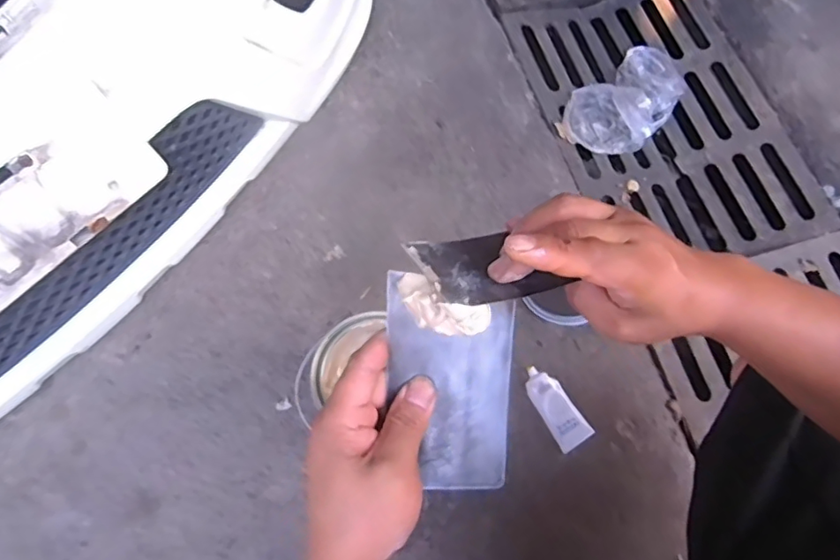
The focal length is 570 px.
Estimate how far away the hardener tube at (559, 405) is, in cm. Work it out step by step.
Opposite edges: (527, 368), (581, 443)
Physical size ≈ 13.2 cm
Apparent size = √((581 − 527)² + (443 − 368)²) = 92 px
Depth = focal length × physical size / apparent size = 570 × 13.2 / 92 = 81.8 cm
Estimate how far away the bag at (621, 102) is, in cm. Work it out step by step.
Opposite edges: (563, 138), (671, 58)
Physical size ≈ 24.1 cm
Apparent size = √((671 − 563)² + (138 − 58)²) = 134 px
Depth = focal length × physical size / apparent size = 570 × 24.1 / 134 = 102.5 cm
